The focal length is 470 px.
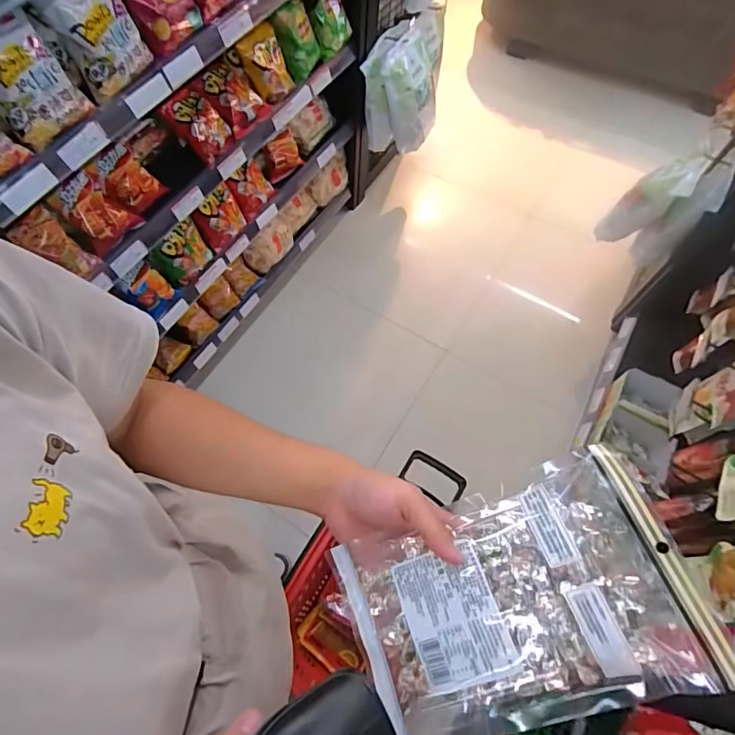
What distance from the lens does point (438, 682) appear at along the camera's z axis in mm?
362

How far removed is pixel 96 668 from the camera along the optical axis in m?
0.26

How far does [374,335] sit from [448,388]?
455mm

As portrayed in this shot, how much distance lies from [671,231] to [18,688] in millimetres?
1859

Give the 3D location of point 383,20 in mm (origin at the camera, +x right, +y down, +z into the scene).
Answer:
(47, -1251, 1644)

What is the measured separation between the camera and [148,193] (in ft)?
3.65

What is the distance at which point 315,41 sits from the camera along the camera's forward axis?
1.40m

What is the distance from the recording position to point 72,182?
38.73 inches

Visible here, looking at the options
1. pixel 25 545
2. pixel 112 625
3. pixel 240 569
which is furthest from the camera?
pixel 240 569

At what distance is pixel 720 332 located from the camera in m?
1.13

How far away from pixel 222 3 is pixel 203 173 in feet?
1.33

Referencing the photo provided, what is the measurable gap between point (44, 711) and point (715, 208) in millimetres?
1796

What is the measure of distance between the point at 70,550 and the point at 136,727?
12.7 cm

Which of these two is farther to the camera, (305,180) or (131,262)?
(305,180)

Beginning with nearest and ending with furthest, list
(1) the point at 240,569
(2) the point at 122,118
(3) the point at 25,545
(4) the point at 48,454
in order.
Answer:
(3) the point at 25,545, (4) the point at 48,454, (1) the point at 240,569, (2) the point at 122,118

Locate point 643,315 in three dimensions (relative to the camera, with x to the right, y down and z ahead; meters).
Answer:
(0.976, -0.194, 1.785)

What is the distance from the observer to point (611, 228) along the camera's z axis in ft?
5.59

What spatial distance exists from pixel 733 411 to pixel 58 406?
3.770 feet

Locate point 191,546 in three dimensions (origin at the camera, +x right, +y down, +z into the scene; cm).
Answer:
(-18.2, 18.1, 47.3)

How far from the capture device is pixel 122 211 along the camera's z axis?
1.06 meters

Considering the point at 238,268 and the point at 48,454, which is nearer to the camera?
the point at 48,454

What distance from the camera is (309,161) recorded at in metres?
1.69

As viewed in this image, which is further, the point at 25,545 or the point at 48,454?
the point at 48,454
